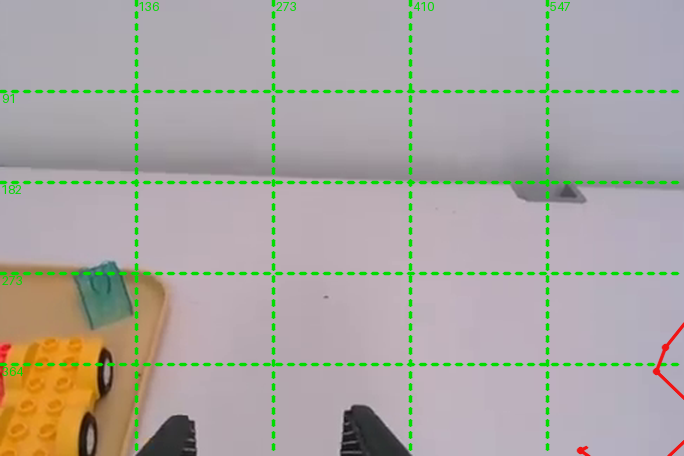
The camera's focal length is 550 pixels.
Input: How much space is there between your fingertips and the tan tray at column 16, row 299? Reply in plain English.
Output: Distance from the fingertips to the tan tray at column 16, row 299: 368 mm.
